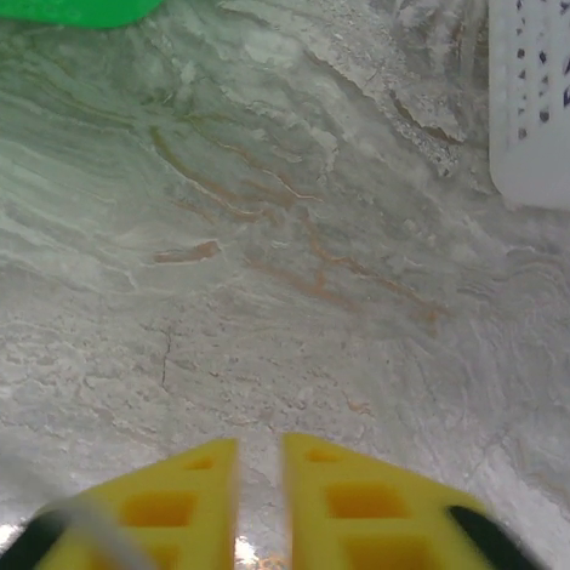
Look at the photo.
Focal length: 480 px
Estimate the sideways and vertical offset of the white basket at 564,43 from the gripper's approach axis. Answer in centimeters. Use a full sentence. Aligning the claw with the white basket at 564,43 in the tool frame takes 9.9 cm to the right and 7.6 cm up.
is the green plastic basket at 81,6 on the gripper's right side No.
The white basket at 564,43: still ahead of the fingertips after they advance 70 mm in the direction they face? Yes.
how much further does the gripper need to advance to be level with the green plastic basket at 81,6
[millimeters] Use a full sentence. In the gripper's forward direction, the gap from the tips to the green plastic basket at 81,6 measures 107 mm.
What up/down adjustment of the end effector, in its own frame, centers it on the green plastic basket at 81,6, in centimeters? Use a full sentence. In the gripper's own frame, the vertical correction needed to align with the green plastic basket at 81,6 is 8.7 cm up.
